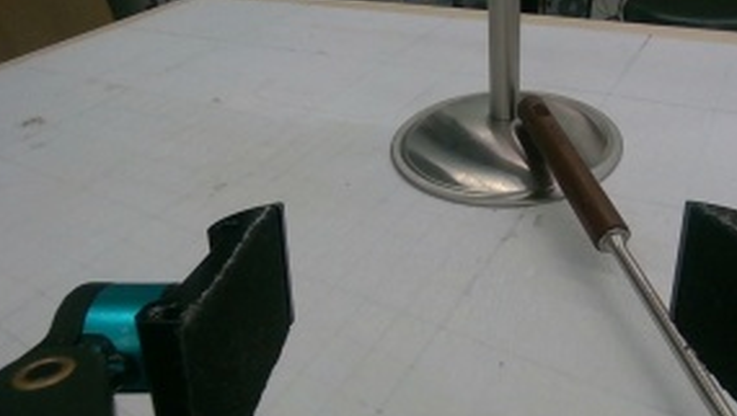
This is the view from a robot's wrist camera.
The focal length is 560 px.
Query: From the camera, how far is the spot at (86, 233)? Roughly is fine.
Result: 34 centimetres
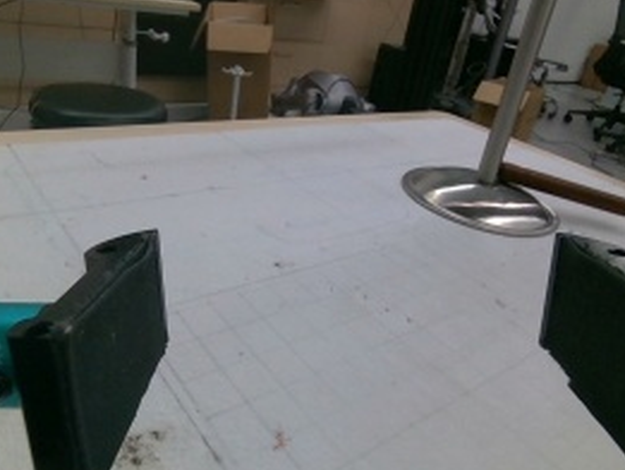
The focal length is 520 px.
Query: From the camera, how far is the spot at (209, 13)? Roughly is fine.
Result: 252 centimetres
